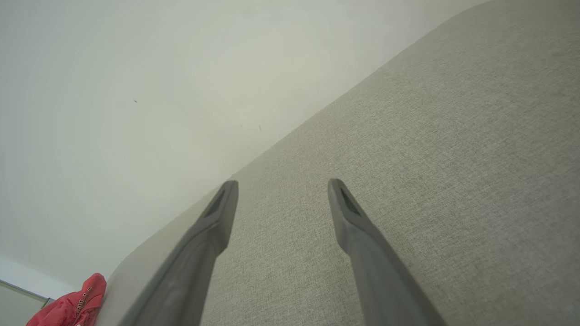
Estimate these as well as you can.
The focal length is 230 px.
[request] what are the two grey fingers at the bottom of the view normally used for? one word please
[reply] gripping
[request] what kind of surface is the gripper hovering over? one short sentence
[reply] it's over a plain grey surface that looks like woven fabric.
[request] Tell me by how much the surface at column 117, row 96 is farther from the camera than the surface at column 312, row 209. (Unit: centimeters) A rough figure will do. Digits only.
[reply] 32
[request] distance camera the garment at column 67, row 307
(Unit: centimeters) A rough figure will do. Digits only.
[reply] 38
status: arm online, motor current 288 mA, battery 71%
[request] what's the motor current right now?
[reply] 288 mA
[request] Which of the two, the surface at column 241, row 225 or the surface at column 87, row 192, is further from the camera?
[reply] surface at column 87, row 192
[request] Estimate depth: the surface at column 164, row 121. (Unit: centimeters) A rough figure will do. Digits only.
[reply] 59
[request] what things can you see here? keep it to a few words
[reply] grey gripper fingers, grey fabric surface, red cloth-like item, pale wall
